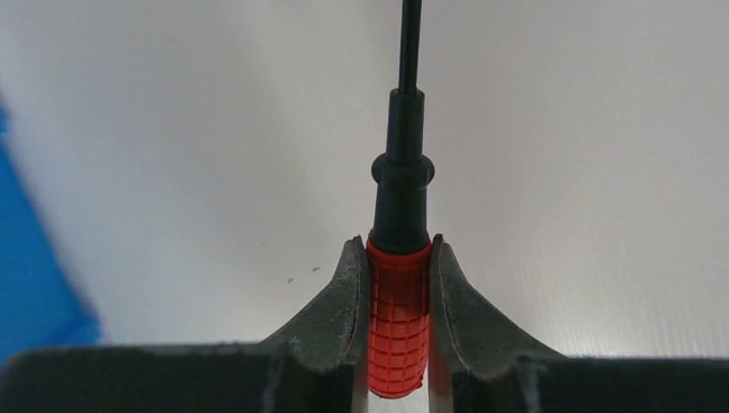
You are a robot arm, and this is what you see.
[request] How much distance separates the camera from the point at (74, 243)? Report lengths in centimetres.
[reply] approximately 31.4 centimetres
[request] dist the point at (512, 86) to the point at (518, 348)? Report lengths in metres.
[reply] approximately 0.196 metres
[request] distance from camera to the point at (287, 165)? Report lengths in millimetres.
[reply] approximately 275 millimetres
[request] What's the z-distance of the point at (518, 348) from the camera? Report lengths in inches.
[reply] approximately 2.8 inches
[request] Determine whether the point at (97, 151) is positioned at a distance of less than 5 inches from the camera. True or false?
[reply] false
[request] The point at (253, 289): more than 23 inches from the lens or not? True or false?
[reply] false
